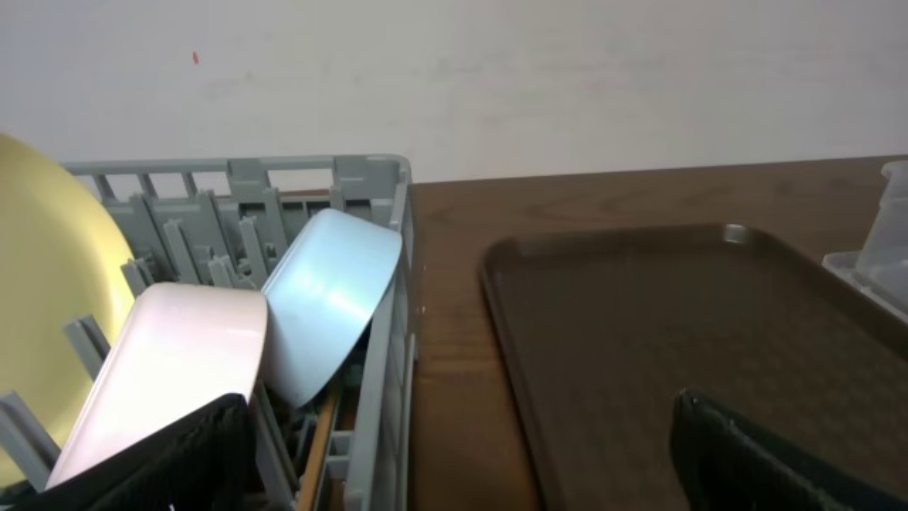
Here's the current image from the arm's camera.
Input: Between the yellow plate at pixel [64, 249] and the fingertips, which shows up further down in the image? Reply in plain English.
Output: The fingertips are further down in the image.
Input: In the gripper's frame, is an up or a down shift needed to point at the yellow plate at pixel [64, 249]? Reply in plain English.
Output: To aim directly at the yellow plate at pixel [64, 249], the end effector must shift, in its own frame, down.
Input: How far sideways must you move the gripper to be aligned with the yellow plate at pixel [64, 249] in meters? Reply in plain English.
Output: The side-to-side move that centers the gripper on the yellow plate is 0.245 m left.
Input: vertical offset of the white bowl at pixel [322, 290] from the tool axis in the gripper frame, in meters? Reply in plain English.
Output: The up/down move of the end effector in its own frame that lines it up with the white bowl at pixel [322, 290] is 0.043 m down.
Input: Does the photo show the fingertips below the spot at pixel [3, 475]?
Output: No.
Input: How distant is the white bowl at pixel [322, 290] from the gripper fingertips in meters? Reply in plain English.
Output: The separation between the fingertips and the white bowl at pixel [322, 290] measures 0.148 m.
